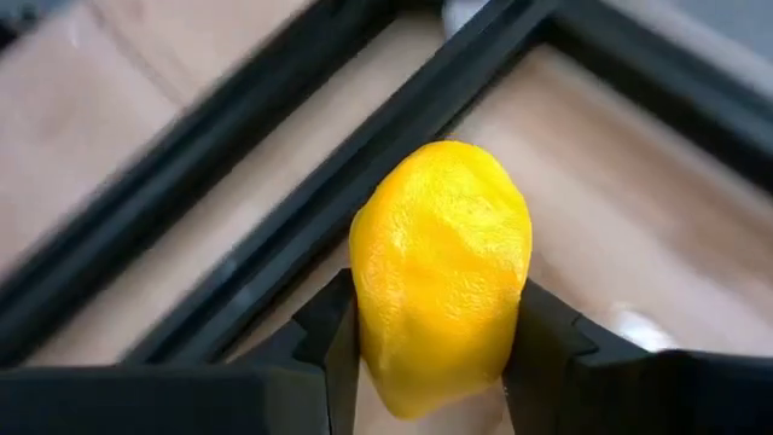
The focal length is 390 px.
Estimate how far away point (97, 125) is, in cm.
15.9
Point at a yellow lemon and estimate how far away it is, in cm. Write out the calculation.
Position in the image: (441, 225)
Endpoints: (356, 288), (527, 267)
Span in the image = sqrt((527 - 356)^2 + (288 - 267)^2) = 172 px
True span ≈ 3.8 cm
Depth = focal length * true span / span in the image = 390 * 3.8 / 172 = 8.6 cm
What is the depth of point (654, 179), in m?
0.143
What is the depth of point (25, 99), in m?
0.168
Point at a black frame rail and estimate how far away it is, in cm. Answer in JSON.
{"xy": [704, 103], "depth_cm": 13.3}
